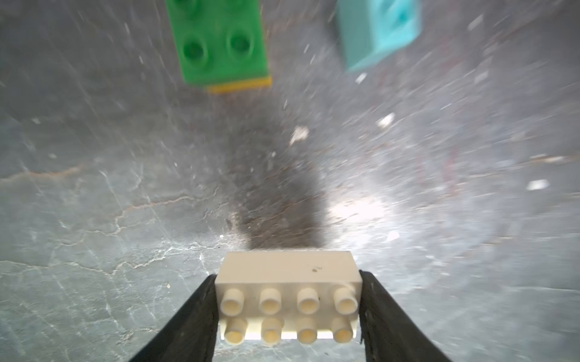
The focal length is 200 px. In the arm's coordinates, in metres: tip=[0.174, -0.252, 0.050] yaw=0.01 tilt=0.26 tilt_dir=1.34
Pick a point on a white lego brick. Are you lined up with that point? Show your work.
White lego brick: pixel (287, 273)
Where the gripper would land: (289, 287)
Gap right in the picture ≈ -0.001 m
Gap up in the picture ≈ 0.012 m
Picture right, in the arm's axes = (cos(yaw), sin(yaw)) = (cos(0.01), sin(0.01)) = (1.000, 0.010)
Picture up, in the arm's axes = (-sin(yaw), cos(yaw)) = (-0.010, 1.000)
Move = gap right × picture right + gap up × picture up = -0.001 × (1.000, 0.010) + 0.012 × (-0.010, 1.000) = (-0.001, 0.012) m
Goal = tip + move = (0.174, -0.252) + (-0.001, 0.012) = (0.173, -0.240) m
Distance to move = √((-0.001)² + 0.012²) = 0.012 m
Lined up (within 0.02 m)? 0.012 < 0.02, so yes
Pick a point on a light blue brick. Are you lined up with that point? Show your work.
Light blue brick: pixel (377, 31)
Where the gripper would land: (289, 287)
Gap right in the picture ≈ 0.033 m
Gap up in the picture ≈ 0.102 m
Picture right, in the arm's axes = (cos(yaw), sin(yaw)) = (cos(0.01), sin(0.01)) = (1.000, 0.010)
Picture up, in the arm's axes = (-sin(yaw), cos(yaw)) = (-0.010, 1.000)
Move = gap right × picture right + gap up × picture up = 0.033 × (1.000, 0.010) + 0.102 × (-0.010, 1.000) = (0.032, 0.102) m
Goal = tip + move = (0.174, -0.252) + (0.032, 0.102) = (0.206, -0.150) m
Distance to move = √(0.032² + 0.102²) = 0.107 m
Lined up (within 0.02 m)? 0.107 ≥ 0.02, so no
